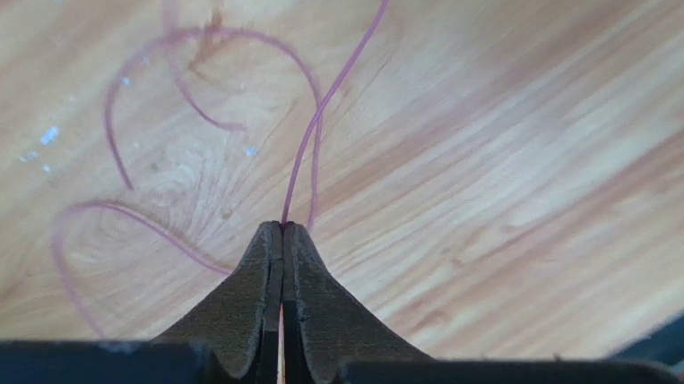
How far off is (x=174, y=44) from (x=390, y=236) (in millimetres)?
113

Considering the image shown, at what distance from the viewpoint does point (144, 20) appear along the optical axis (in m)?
0.21

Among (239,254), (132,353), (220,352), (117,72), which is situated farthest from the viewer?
(239,254)

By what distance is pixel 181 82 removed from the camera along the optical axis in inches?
8.48

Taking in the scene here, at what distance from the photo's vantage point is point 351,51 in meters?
0.22

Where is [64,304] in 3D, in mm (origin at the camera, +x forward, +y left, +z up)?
(236, 117, -48)

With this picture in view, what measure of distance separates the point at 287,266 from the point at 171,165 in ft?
0.42

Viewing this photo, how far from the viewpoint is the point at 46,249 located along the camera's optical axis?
22.9 cm

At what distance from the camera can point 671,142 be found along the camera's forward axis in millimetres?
235

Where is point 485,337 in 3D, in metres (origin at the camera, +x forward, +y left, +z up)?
(0.252, -0.059, -0.060)

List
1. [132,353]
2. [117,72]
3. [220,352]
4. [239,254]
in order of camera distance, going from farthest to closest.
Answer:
[239,254]
[117,72]
[220,352]
[132,353]

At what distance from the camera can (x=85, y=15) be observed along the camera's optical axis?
206 millimetres

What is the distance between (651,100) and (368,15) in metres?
0.11

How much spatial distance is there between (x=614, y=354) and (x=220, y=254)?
0.17 m

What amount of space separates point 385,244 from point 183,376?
20.8 centimetres

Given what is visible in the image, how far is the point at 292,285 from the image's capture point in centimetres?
10.2

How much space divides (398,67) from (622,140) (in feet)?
0.30

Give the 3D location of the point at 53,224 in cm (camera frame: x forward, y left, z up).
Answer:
(22.7, 11.8, -1.3)

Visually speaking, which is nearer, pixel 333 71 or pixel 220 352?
pixel 220 352

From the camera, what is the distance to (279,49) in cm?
21.5

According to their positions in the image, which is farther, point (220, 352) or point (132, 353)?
point (220, 352)

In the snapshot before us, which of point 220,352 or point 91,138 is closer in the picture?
point 220,352

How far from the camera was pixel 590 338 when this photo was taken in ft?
0.84
